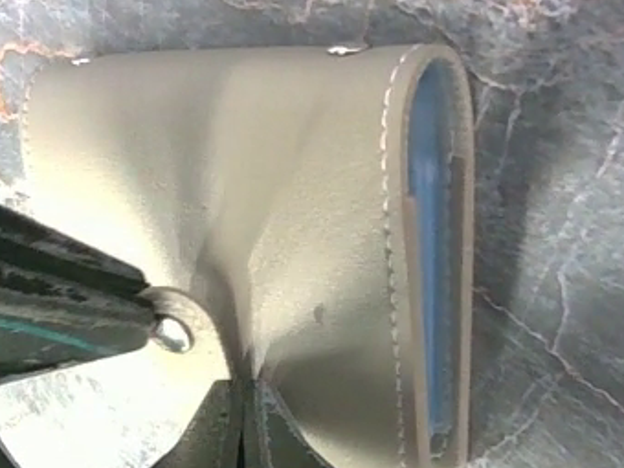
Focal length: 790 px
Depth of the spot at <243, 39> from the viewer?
15.2 centimetres
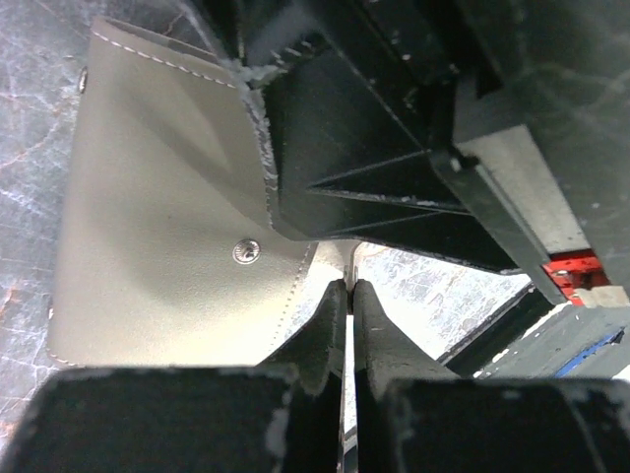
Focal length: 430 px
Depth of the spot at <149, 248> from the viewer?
13.0 centimetres
